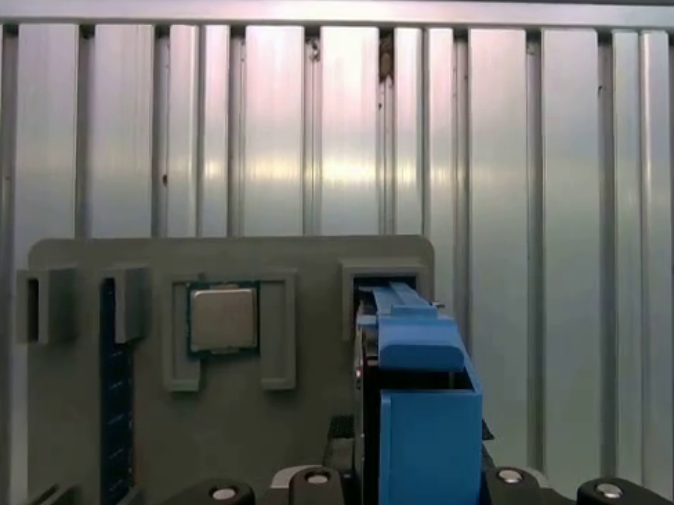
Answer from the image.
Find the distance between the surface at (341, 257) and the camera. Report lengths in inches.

About 11.0 inches

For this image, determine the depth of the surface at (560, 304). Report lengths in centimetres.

About 28.9 centimetres

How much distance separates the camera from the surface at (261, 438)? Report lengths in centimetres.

About 28.4 centimetres

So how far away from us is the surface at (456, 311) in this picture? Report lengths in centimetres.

About 29.0 centimetres

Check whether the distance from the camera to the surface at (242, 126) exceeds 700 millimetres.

No

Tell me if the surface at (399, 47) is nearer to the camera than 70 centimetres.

Yes

